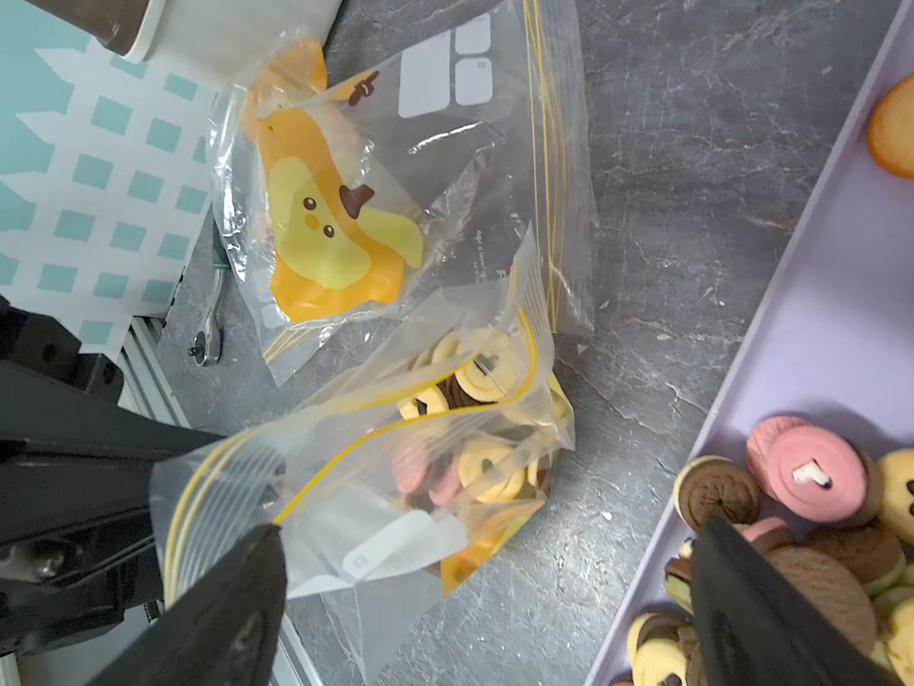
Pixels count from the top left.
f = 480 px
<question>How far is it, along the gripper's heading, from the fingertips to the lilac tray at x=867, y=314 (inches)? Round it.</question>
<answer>4 in.</answer>
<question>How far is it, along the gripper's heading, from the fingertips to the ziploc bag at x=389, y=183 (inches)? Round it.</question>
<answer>8 in.</answer>
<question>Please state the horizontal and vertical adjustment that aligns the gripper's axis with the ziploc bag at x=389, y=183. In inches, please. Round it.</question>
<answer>2 in left / 1 in up.</answer>
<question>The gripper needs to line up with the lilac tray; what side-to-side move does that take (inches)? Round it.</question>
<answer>6 in right.</answer>
